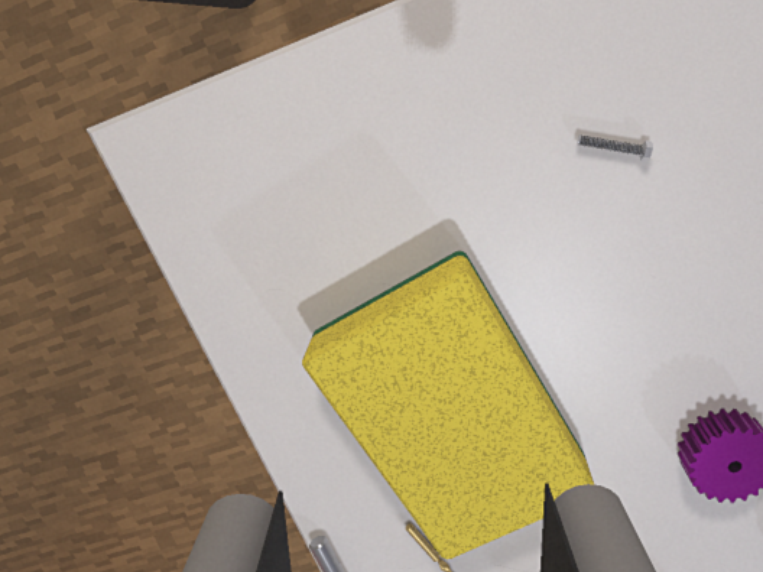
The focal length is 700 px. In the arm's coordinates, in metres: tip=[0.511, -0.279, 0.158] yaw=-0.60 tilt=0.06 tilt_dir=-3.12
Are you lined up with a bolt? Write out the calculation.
Bolt: pixel (617, 146)
Spot straight below the gripper: (429, 256)
Error right in the image: about 0.069 m
Error up in the image: about 0.042 m
Image right, in the arm's axes = (cos(yaw), sin(yaw)) = (cos(-0.60), sin(-0.60)) = (0.825, -0.565)
Image up, in the arm's axes = (-sin(yaw), cos(yaw)) = (0.565, 0.825)
Move = error right * image right + error up * image up = 0.069 * (0.825, -0.565) + 0.042 * (0.565, 0.825) = (0.081, -0.004) m
Target = tip + move = (0.511, -0.279) + (0.081, -0.004) = (0.592, -0.283) m
Length of the move = sqrt(0.081^2 + (-0.004)^2) = 0.081 m
Lined up (within 0.02 m)? 0.081 >= 0.02, so no
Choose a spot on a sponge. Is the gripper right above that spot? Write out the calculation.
Sponge: pixel (447, 406)
Spot straight below the gripper: (429, 256)
Error right in the image: about 0.007 m
Error up in the image: about -0.052 m
Image right, in the arm's axes = (cos(yaw), sin(yaw)) = (cos(-0.60), sin(-0.60)) = (0.825, -0.565)
Image up, in the arm's axes = (-sin(yaw), cos(yaw)) = (0.565, 0.825)
Move = error right * image right + error up * image up = 0.007 * (0.825, -0.565) + (-0.052) * (0.565, 0.825) = (-0.024, -0.047) m
Target = tip + move = (0.511, -0.279) + (-0.024, -0.047) = (0.487, -0.326) m
Length of the move = sqrt((-0.024)^2 + (-0.047)^2) = 0.053 m
Lined up (within 0.02 m)? 0.053 >= 0.02, so no
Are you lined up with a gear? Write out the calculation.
Gear: pixel (729, 455)
Spot straight below the gripper: (429, 256)
Error right in the image: about 0.123 m
Error up in the image: about -0.083 m
Image right, in the arm's axes = (cos(yaw), sin(yaw)) = (cos(-0.60), sin(-0.60)) = (0.825, -0.565)
Image up, in the arm's axes = (-sin(yaw), cos(yaw)) = (0.565, 0.825)
Move = error right * image right + error up * image up = 0.123 * (0.825, -0.565) + (-0.083) * (0.565, 0.825) = (0.055, -0.138) m
Target = tip + move = (0.511, -0.279) + (0.055, -0.138) = (0.566, -0.417) m
Length of the move = sqrt(0.055^2 + (-0.138)^2) = 0.149 m
Lined up (within 0.02 m)? 0.149 >= 0.02, so no
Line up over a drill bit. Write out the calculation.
Drill bit: pixel (435, 558)
Spot straight below the gripper: (429, 256)
Error right in the image: about 0.001 m
Error up in the image: about -0.150 m
Image right, in the arm's axes = (cos(yaw), sin(yaw)) = (cos(-0.60), sin(-0.60)) = (0.825, -0.565)
Image up, in the arm's axes = (-sin(yaw), cos(yaw)) = (0.565, 0.825)
Move = error right * image right + error up * image up = 0.001 * (0.825, -0.565) + (-0.150) * (0.565, 0.825) = (-0.084, -0.124) m
Target = tip + move = (0.511, -0.279) + (-0.084, -0.124) = (0.427, -0.403) m
Length of the move = sqrt((-0.084)^2 + (-0.124)^2) = 0.150 m
Lined up before the move (within 0.02 m)? 0.150 >= 0.02, so no
